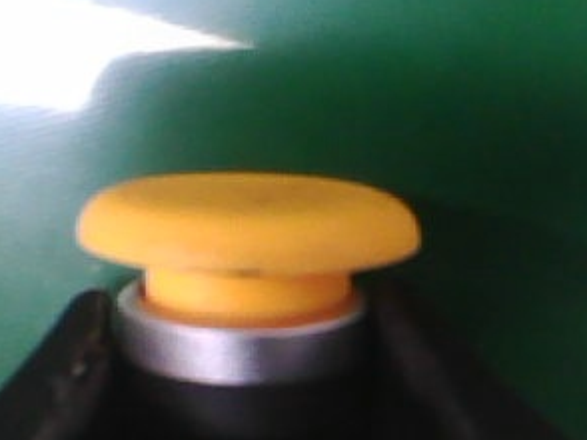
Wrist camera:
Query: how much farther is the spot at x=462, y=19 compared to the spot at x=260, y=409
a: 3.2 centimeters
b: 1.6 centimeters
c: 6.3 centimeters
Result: a: 3.2 centimeters
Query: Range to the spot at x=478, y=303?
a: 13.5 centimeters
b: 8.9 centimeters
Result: a: 13.5 centimeters
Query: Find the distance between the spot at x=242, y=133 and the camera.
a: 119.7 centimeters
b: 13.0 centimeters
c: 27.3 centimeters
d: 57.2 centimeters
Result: b: 13.0 centimeters
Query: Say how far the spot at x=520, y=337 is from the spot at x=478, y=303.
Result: 0.7 centimeters
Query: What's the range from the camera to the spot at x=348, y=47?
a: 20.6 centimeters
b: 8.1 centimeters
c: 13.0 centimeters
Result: c: 13.0 centimeters
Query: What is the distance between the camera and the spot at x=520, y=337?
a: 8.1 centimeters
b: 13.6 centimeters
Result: b: 13.6 centimeters
